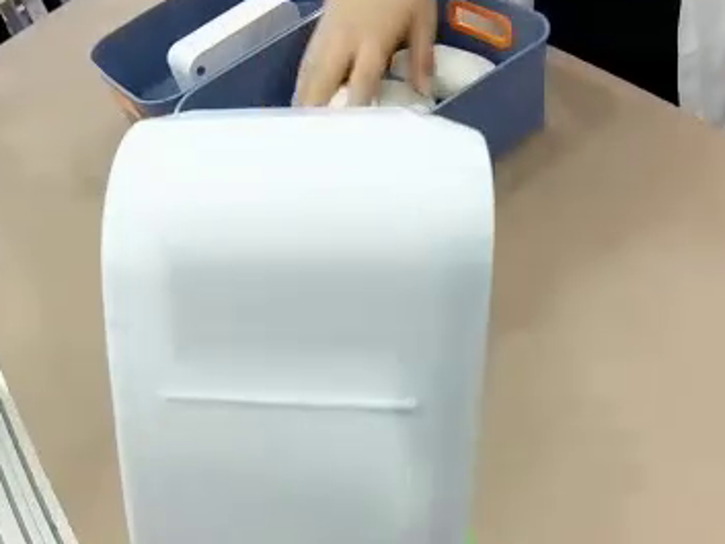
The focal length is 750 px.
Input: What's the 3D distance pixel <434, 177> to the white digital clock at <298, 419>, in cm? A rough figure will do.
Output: 3 cm
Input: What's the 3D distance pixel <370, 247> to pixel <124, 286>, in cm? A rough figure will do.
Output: 3 cm
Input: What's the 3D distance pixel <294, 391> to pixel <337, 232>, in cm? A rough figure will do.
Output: 2 cm
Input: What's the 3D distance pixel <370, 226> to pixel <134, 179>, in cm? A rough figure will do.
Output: 3 cm
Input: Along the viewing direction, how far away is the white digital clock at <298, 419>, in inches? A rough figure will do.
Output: 3 in
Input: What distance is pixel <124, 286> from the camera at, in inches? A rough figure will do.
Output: 3 in
